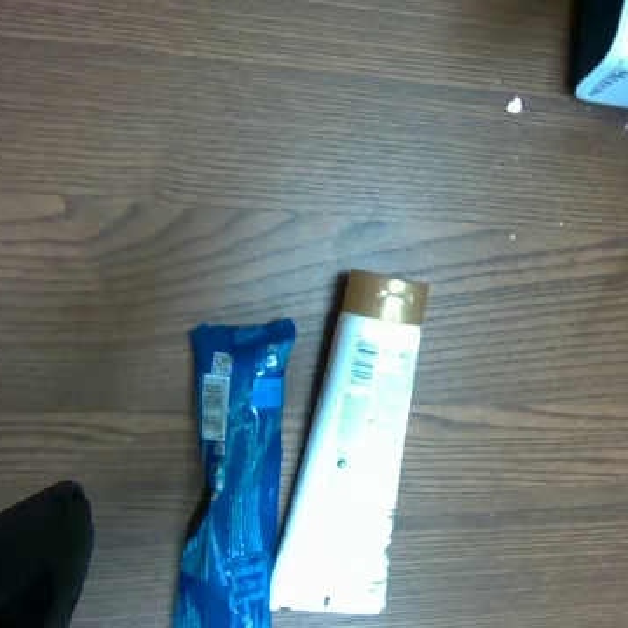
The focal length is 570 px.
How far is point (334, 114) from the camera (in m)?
0.358
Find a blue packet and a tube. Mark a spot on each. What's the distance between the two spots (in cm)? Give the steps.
Blue packet: at (241, 354), depth ~ 31.8 cm
Tube: at (330, 567), depth ~ 34.3 cm
Gap in the image plane ~ 13.9 cm
Depth gap = 34.3 - 31.8 = 2.5 cm
Total distance = sqrt(gap in the image plane**2 + depth gap**2) = sqrt(13.9**2 + 2.5**2) = 14.1 cm
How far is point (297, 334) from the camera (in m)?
0.353
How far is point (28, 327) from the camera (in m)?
0.318
